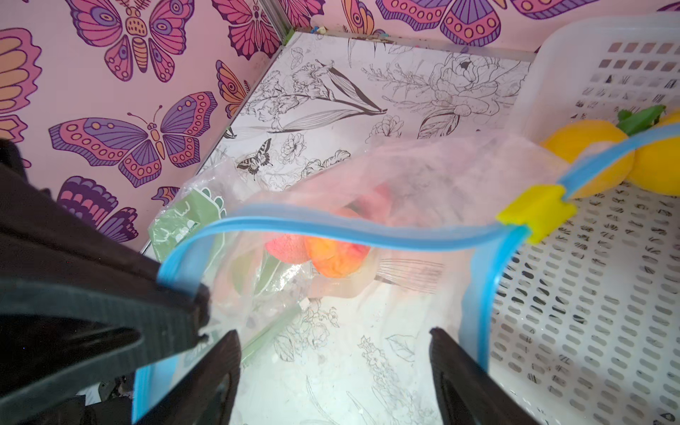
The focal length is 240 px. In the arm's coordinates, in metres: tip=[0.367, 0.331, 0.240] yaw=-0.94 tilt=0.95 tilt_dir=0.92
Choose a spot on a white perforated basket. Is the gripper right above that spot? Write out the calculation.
White perforated basket: pixel (586, 319)
Where the gripper would land: (407, 333)
Error right in the image ≈ 0.168 m
Error up in the image ≈ 0.013 m
Image right, in the arm's axes = (cos(yaw), sin(yaw)) = (cos(-0.94), sin(-0.94)) = (0.590, -0.808)
Image up, in the arm's axes = (-sin(yaw), cos(yaw)) = (0.808, 0.590)
Move = error right · image right + error up · image up = 0.168 · (0.590, -0.808) + 0.013 · (0.808, 0.590) = (0.110, -0.128) m
Target = tip + move = (0.367, 0.331) + (0.110, -0.128) = (0.477, 0.203) m
Length of the move = √(0.110² + (-0.128)²) = 0.169 m
Lined up (within 0.02 m)? 0.169 ≥ 0.02, so no
